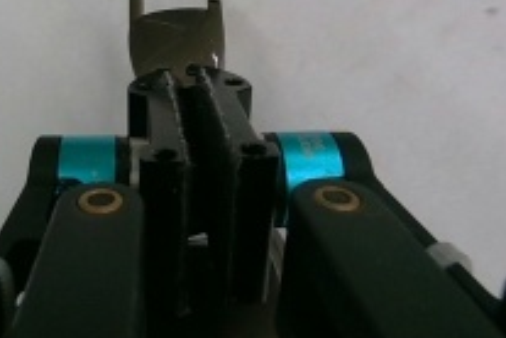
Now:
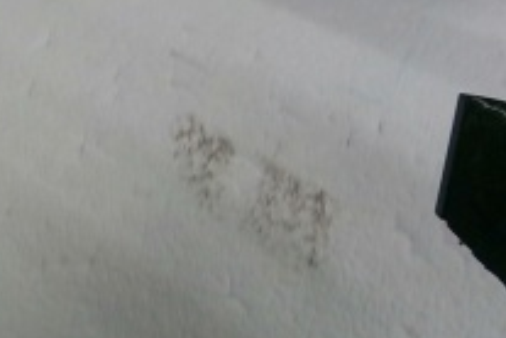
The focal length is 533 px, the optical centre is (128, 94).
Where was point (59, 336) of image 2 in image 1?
out of view
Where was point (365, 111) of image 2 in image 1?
out of view
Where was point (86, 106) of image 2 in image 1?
out of view
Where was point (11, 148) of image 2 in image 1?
out of view
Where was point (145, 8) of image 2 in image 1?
out of view
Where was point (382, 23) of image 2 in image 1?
out of view
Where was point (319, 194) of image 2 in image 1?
out of view
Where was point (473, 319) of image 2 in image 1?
out of view
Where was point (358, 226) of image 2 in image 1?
out of view
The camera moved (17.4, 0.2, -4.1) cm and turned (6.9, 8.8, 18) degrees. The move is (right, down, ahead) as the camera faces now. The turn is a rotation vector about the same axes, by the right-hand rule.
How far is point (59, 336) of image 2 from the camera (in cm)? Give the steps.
Match in image 1: out of view, so can't triangulate
Depth by eye ≈ 13.8 cm
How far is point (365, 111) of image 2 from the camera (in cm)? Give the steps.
Match in image 1: out of view, so can't triangulate
Depth by eye ≈ 15.7 cm
